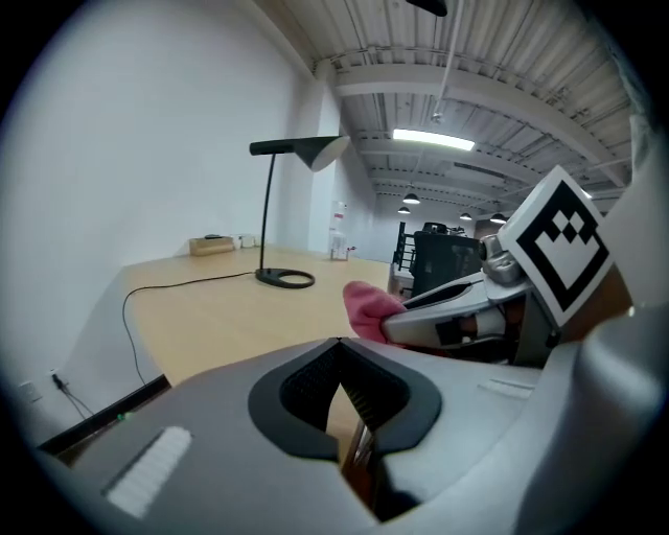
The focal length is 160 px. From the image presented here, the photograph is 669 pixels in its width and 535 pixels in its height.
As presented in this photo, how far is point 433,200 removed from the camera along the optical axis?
4.172 metres

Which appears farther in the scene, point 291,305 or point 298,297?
point 298,297

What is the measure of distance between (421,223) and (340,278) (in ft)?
15.632

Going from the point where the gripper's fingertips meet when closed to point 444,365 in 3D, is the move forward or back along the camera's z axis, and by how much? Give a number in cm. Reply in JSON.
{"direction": "back", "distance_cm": 4.8}

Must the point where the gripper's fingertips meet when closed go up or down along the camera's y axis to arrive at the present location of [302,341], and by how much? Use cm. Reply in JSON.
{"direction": "down", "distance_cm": 8.4}

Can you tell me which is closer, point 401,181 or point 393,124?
point 393,124

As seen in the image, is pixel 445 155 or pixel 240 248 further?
pixel 445 155

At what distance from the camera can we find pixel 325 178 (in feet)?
5.091

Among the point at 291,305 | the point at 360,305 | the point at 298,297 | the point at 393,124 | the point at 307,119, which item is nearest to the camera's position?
the point at 360,305

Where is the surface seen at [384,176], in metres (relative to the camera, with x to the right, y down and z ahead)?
(1.432, -2.564, 4.167)

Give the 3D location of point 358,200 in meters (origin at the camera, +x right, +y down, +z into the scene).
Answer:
(0.548, -1.527, 3.619)

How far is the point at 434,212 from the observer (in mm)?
4233

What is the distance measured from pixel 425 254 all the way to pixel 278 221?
126.4cm

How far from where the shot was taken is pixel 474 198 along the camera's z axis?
148.11 inches

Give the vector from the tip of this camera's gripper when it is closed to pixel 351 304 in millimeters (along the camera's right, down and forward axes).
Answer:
(9, -10, 51)

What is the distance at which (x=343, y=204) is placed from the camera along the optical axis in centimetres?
226.3

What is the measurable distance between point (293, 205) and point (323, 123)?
35.32 inches

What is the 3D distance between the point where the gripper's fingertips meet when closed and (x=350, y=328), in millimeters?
215

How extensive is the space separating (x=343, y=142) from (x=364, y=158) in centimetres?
389.6

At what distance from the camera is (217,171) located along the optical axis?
0.761 metres

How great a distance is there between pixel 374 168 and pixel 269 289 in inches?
192.56

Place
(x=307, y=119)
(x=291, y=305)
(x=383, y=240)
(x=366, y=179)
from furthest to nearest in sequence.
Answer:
(x=383, y=240)
(x=366, y=179)
(x=307, y=119)
(x=291, y=305)

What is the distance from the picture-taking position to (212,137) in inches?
25.31

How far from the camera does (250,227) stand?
1.107 meters

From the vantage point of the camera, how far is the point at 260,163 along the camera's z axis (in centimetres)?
104.8

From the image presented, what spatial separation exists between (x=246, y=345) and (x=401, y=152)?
3.753 meters

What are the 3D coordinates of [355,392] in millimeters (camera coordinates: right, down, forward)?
(14, 85, 86)
